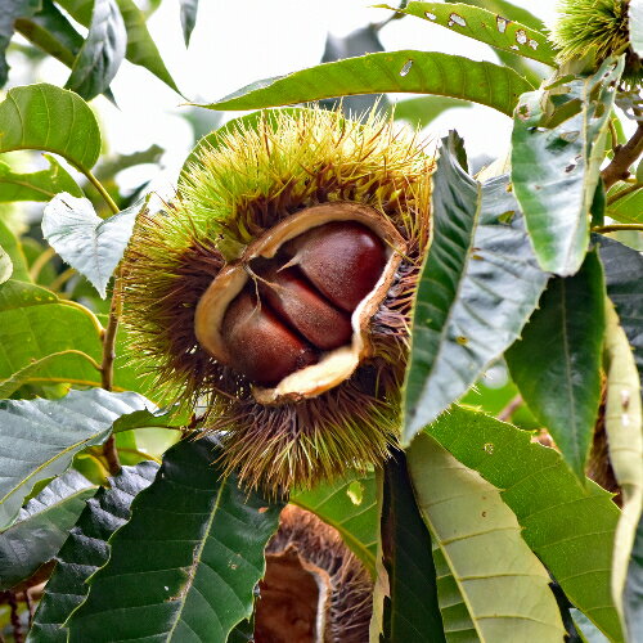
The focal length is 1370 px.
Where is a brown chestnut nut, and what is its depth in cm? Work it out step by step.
Position in the image: (340, 260)
Opposite edges: (291, 241), (378, 277)
Size in the image = √((378 − 291)² + (277 − 241)²) = 94 px
Real size ≈ 2.5 cm
Depth = focal length × real size ÷ size in the image = 1370 × 2.5 ÷ 94 = 36.4 cm
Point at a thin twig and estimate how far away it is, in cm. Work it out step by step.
Position in the image: (111, 368)
Opposite edges: (111, 471), (118, 273)
Size in the image = √((118 − 111)² + (471 − 273)²) = 198 px
Real size ≈ 6.2 cm
Depth = focal length × real size ÷ size in the image = 1370 × 6.2 ÷ 198 = 42.9 cm
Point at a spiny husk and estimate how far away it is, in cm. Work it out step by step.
Position in the image: (224, 233)
Opposite edges: (257, 485), (296, 112)
Size in the image = √((296 − 257)² + (485 − 112)²) = 375 px
Real size ≈ 10.0 cm
Depth = focal length × real size ÷ size in the image = 1370 × 10.0 ÷ 375 = 36.5 cm
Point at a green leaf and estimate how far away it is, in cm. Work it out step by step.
Position in the image: (385, 81)
Opposite edges: (207, 107), (524, 79)
Size in the image = √((524 − 207)² + (107 − 79)²) = 318 px
Real size ≈ 9.0 cm
Depth = focal length × real size ÷ size in the image = 1370 × 9.0 ÷ 318 = 38.8 cm
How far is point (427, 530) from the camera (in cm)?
36.8
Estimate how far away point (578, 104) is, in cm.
34.1
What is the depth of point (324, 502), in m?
0.423
